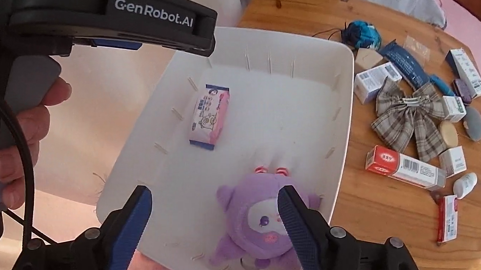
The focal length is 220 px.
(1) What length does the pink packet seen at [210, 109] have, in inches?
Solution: My estimate is 3.7 in.
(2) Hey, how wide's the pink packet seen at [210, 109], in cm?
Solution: I'd put it at 4.5 cm.
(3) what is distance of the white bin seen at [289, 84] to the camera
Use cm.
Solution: The white bin seen at [289, 84] sits about 29.1 cm away.
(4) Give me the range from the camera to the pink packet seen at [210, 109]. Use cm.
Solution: Roughly 30.3 cm.
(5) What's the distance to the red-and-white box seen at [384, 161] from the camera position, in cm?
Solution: About 19.6 cm.
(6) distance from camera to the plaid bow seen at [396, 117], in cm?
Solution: 22.1 cm, roughly.
